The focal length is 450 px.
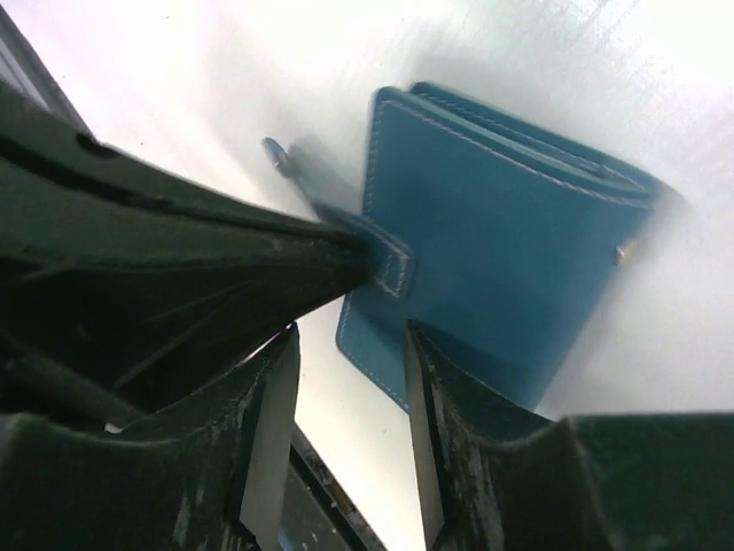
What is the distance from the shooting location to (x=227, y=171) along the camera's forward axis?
217mm

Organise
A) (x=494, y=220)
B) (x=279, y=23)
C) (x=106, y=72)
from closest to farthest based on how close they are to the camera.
(x=494, y=220) < (x=279, y=23) < (x=106, y=72)

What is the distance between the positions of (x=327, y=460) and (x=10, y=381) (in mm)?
165

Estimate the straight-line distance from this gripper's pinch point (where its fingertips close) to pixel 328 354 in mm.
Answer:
62

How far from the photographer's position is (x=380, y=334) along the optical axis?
16.4 centimetres

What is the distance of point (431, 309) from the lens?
0.142 metres

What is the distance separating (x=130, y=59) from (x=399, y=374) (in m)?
0.226

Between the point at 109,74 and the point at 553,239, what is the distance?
277 millimetres

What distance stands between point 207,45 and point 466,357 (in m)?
0.177

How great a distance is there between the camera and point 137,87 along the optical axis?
249 mm

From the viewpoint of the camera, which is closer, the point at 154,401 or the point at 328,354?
the point at 154,401

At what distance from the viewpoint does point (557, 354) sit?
0.122m

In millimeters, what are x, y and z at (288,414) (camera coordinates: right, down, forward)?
(-22, 37, 120)

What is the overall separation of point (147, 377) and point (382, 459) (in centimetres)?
11.6

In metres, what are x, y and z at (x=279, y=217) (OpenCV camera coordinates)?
(-0.027, -0.018, 0.133)

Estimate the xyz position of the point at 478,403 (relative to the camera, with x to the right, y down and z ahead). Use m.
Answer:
(0.020, 0.024, 0.085)

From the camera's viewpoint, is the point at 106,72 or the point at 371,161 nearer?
the point at 371,161

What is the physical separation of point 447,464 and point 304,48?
0.156 metres

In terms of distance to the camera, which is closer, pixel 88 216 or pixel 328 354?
pixel 88 216

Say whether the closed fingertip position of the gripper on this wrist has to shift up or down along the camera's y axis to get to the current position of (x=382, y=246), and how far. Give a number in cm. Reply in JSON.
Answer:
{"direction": "up", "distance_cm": 3.0}

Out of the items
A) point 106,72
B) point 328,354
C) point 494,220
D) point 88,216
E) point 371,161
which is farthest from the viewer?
point 106,72

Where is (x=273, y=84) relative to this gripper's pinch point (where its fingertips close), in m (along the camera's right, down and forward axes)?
(-0.033, -0.098, 0.032)

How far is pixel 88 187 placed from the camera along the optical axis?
0.328 feet

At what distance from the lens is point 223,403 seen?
0.087 meters

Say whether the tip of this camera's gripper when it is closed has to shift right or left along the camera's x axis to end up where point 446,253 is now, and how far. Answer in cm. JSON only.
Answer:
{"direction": "right", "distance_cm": 2.8}

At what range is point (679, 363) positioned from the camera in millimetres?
116

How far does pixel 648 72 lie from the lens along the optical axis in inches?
4.08
